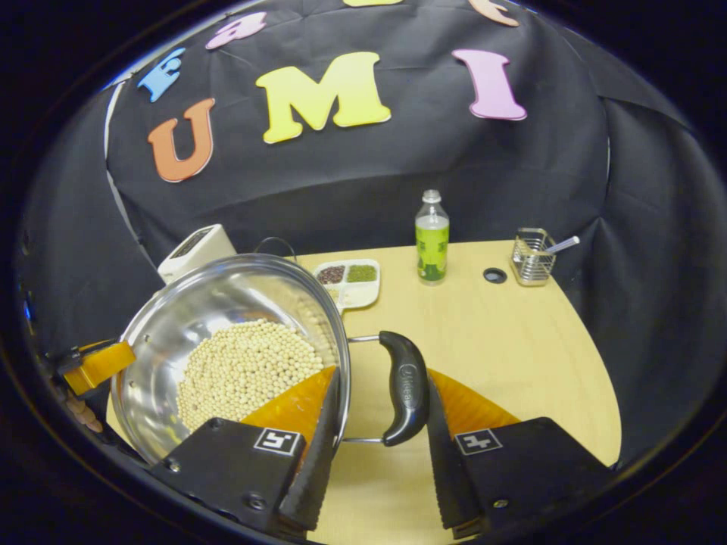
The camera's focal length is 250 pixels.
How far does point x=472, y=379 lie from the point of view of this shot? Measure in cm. 31.2
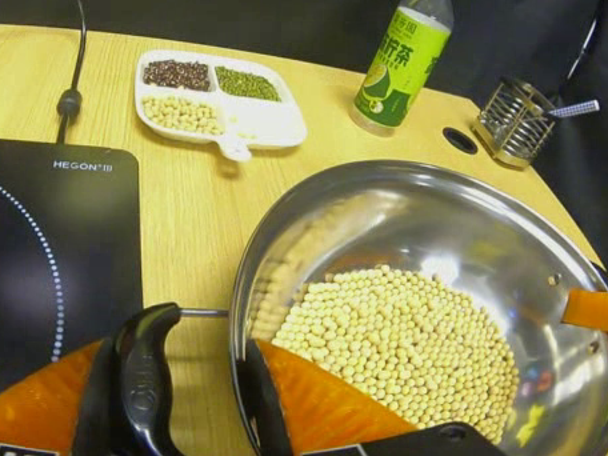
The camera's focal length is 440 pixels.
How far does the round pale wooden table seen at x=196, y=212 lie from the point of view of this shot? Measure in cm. 26.9
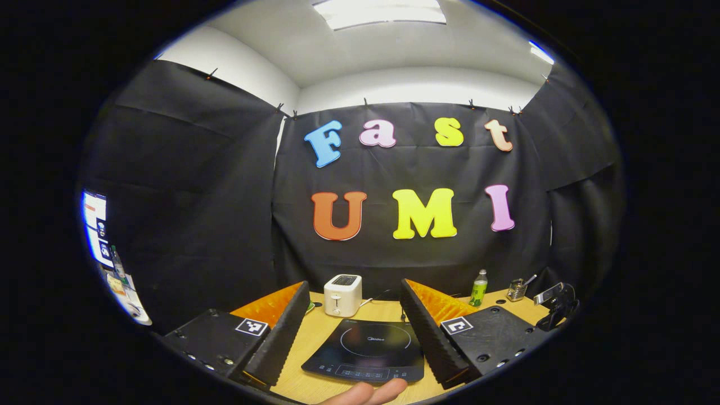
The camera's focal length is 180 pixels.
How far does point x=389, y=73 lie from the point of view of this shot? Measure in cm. 180.7
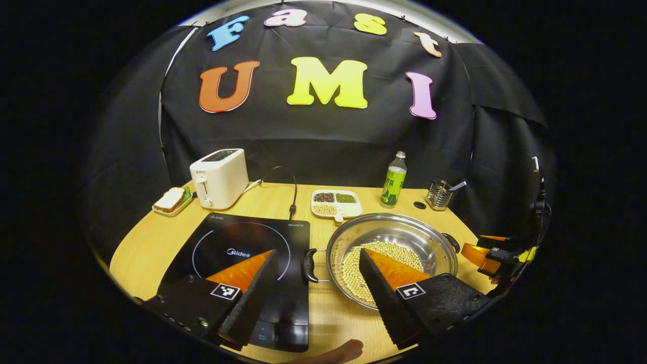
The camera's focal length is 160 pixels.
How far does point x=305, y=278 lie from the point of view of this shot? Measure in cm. 21.0
